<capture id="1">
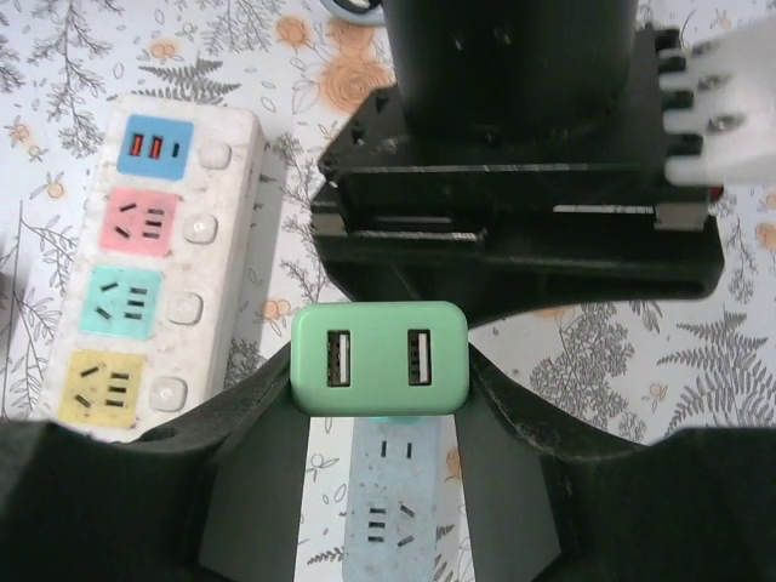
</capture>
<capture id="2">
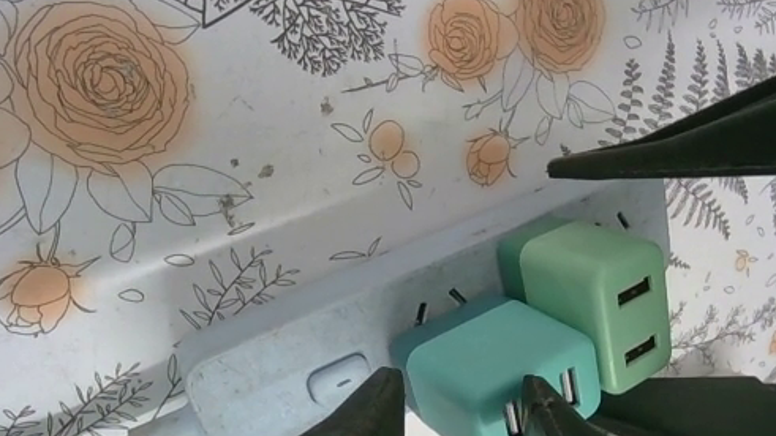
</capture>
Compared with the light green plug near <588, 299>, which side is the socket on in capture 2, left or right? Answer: Left.
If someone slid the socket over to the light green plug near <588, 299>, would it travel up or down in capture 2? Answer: Up.
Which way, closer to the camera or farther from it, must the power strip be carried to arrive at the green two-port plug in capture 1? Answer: Closer.
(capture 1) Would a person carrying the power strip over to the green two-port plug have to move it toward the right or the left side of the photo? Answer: Right.
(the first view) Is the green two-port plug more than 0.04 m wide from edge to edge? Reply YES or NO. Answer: NO.
